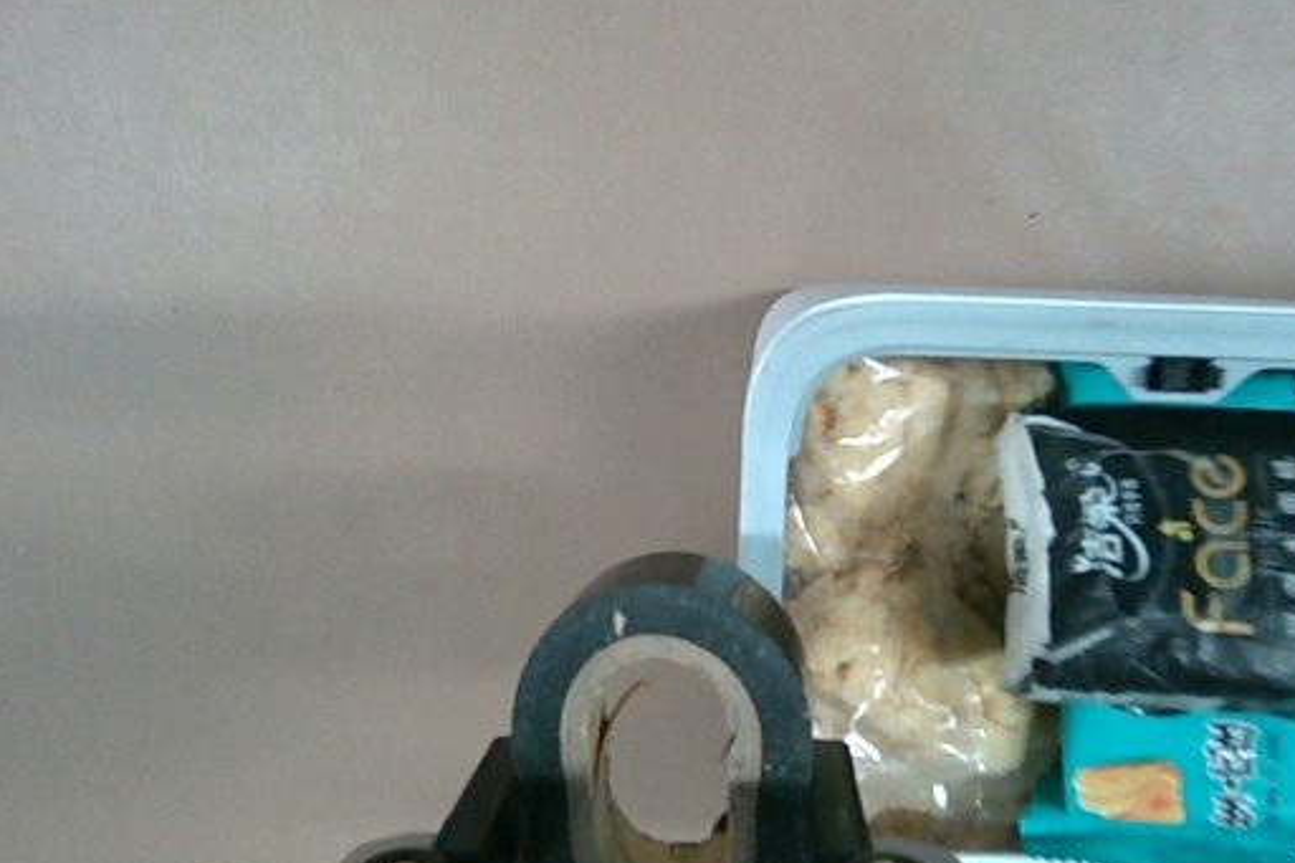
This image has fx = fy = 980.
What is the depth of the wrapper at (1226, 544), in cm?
17.2
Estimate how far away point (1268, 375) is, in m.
0.18
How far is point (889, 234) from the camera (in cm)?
27.3
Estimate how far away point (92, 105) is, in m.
0.27
